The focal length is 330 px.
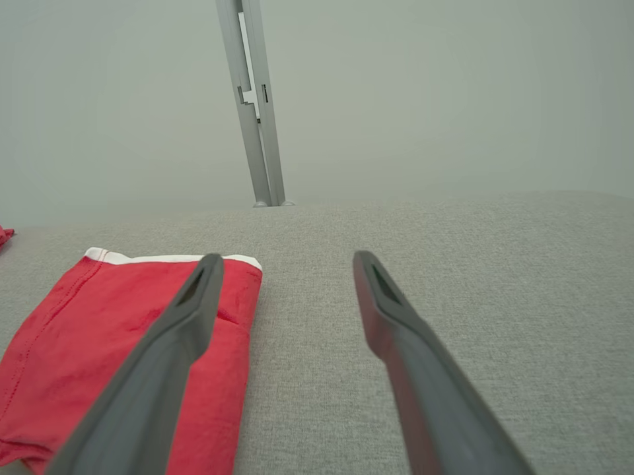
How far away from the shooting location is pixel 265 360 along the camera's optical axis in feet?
0.757

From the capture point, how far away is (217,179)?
0.773 meters

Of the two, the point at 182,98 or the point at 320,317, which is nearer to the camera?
the point at 320,317

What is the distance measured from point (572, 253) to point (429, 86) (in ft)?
1.476

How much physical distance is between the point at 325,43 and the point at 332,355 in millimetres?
592

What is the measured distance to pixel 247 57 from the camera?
0.639 meters

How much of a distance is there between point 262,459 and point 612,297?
0.282 m

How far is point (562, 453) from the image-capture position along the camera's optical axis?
0.178 metres

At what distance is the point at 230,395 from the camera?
0.183 m

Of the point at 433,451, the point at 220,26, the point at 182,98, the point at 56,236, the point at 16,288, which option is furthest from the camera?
the point at 182,98

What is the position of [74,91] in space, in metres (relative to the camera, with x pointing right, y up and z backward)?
(-0.551, 0.336, -0.672)

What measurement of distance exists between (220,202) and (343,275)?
579 millimetres

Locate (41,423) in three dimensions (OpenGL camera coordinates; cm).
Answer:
(-15.2, -10.4, -16.0)

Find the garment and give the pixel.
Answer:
[117,356]

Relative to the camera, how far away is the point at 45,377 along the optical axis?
0.575ft

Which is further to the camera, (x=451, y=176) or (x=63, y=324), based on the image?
(x=451, y=176)

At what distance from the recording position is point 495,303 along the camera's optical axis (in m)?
0.270

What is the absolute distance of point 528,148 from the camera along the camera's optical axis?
27.89 inches
